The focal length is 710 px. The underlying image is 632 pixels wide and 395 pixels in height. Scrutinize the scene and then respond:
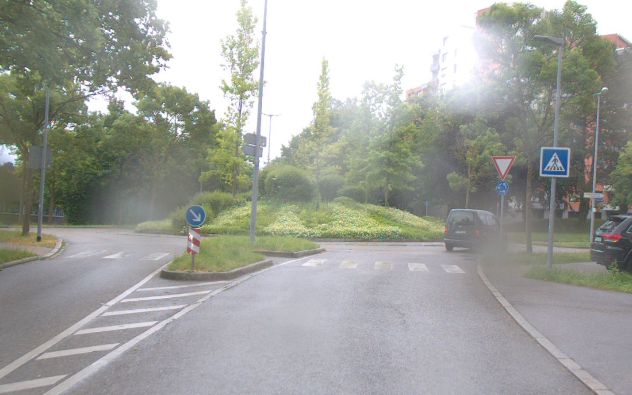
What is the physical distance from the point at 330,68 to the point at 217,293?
1136 inches

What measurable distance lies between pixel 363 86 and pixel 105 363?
140ft

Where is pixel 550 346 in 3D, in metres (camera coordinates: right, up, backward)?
(2.85, -1.72, -8.56)

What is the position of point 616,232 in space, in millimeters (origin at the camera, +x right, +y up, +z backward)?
(7766, -844, -18170)

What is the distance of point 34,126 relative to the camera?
2755 centimetres

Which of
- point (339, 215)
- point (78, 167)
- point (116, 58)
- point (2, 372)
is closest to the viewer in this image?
point (2, 372)

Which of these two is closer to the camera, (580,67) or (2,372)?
(2,372)

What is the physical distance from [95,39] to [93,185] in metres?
52.6

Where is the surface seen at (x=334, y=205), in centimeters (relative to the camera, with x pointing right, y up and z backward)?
(107, -47, -4077)

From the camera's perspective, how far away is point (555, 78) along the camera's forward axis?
24.2 m

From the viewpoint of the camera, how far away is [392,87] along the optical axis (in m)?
43.6

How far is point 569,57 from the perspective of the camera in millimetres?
24466

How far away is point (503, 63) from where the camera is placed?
91.1ft

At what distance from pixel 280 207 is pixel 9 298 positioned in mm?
29029

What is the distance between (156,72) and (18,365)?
37.4 ft

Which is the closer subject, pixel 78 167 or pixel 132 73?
pixel 132 73

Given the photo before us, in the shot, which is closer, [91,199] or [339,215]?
[339,215]

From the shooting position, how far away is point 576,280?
18.0 metres

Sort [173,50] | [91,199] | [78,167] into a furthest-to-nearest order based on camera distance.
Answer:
[91,199] → [78,167] → [173,50]

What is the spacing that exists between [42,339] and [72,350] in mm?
891

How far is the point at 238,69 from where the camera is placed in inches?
1652

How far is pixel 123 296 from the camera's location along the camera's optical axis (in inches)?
496

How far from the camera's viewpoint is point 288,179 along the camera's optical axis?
41007mm
